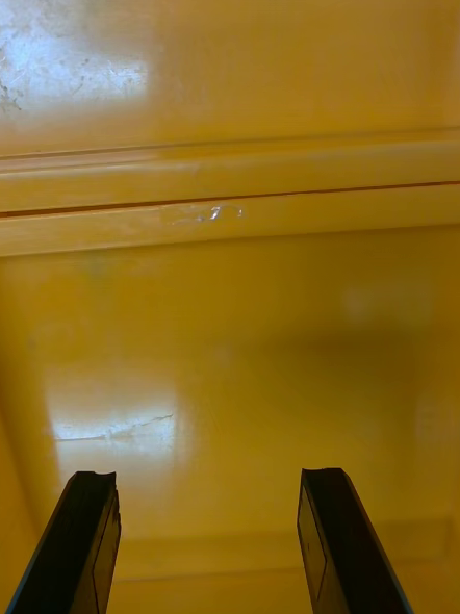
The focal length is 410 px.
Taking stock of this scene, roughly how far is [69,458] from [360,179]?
24.5cm

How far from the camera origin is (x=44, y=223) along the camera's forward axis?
15.1 centimetres

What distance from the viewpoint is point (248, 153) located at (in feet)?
0.486

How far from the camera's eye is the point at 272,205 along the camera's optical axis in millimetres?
153

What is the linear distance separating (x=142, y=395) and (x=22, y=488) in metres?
0.112

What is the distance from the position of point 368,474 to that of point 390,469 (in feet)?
0.049

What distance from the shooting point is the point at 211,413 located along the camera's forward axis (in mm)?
261

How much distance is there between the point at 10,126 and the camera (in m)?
0.195

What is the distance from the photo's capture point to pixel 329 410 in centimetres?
26.5

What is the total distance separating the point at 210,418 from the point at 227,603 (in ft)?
0.498

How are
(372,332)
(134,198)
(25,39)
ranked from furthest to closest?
(372,332)
(25,39)
(134,198)

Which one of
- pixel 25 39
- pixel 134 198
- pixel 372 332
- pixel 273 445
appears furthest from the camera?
pixel 273 445

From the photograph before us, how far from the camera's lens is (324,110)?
0.201m

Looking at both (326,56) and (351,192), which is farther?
(326,56)

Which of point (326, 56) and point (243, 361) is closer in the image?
point (326, 56)

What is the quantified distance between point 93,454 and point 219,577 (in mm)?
142

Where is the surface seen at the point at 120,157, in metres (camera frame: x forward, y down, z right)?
(0.198, -0.074, -0.055)

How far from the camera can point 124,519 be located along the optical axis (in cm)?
29.1

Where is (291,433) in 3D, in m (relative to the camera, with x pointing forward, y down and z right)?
(0.270, 0.082, 0.040)

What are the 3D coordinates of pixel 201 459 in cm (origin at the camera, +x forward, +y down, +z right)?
(27.4, 10.1, -1.9)

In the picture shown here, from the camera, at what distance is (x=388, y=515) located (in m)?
0.300

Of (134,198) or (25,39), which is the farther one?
(25,39)

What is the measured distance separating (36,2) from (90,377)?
19.6 cm
